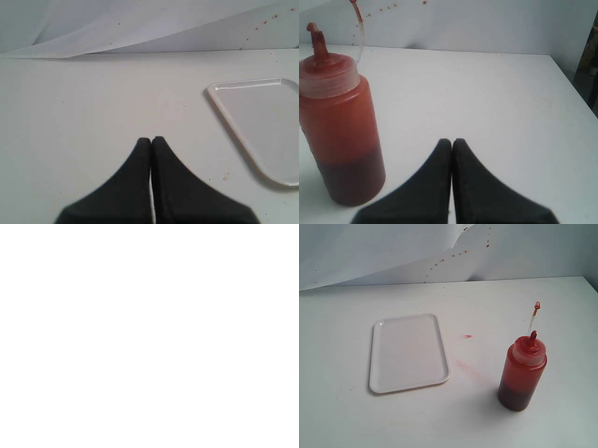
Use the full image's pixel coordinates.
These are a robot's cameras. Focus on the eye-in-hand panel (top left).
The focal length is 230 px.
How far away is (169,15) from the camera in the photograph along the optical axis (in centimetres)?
58.2

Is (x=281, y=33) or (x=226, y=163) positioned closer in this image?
(x=226, y=163)

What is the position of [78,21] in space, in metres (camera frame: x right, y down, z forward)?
(-0.179, -0.206, 0.593)

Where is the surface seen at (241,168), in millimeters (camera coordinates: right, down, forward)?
(132, 95, 330)

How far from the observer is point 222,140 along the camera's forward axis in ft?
1.24

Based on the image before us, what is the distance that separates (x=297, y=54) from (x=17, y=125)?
72.0cm

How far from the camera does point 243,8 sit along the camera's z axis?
0.58m

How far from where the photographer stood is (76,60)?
0.66 meters

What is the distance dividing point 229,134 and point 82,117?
0.27 m

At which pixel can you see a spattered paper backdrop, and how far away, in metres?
[140, 28], 0.601 metres

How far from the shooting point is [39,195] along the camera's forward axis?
0.30 metres

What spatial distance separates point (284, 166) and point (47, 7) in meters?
0.60

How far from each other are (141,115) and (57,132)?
151mm

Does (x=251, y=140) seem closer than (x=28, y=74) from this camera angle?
Yes

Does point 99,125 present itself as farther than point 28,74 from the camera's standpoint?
No

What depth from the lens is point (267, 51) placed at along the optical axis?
26.80 inches

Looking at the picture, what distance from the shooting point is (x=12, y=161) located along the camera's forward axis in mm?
351

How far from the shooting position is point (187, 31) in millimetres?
663
